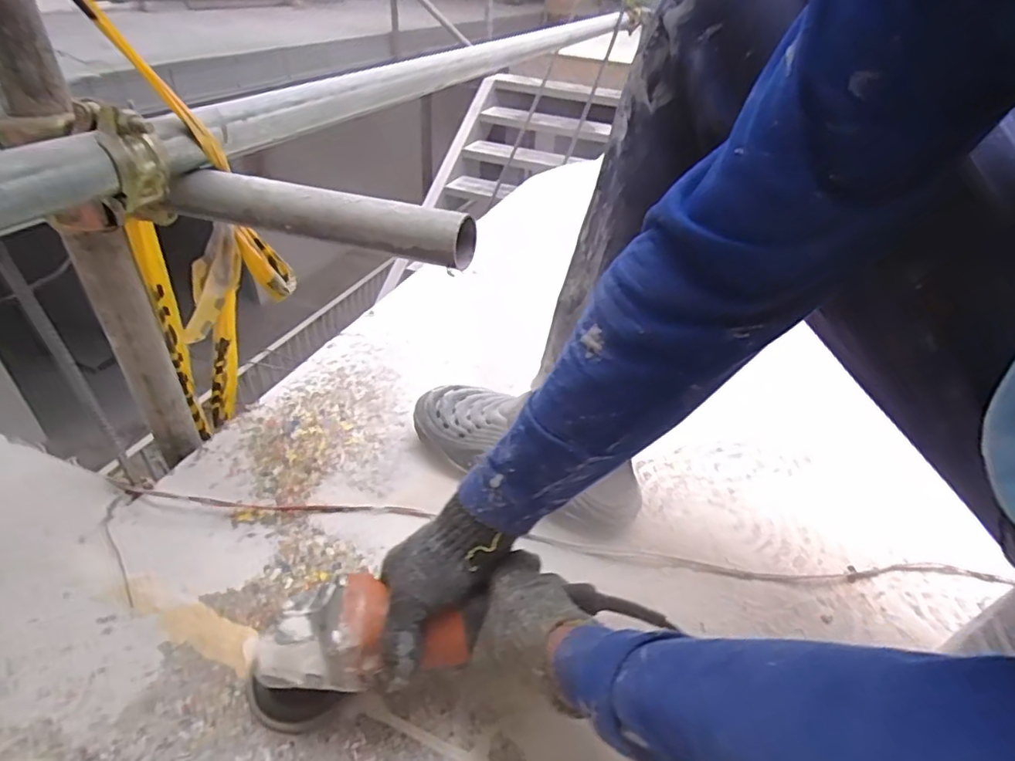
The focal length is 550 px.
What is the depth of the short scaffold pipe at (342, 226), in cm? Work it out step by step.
Edges: (171, 184), (475, 245)
Physical size ≈ 27.8 cm
Apparent size = √((475 - 171)² + (245 - 184)²) = 310 px
Distance from the camera = focal length · physical size / apparent size = 550 · 27.8 / 310 = 49.3 cm
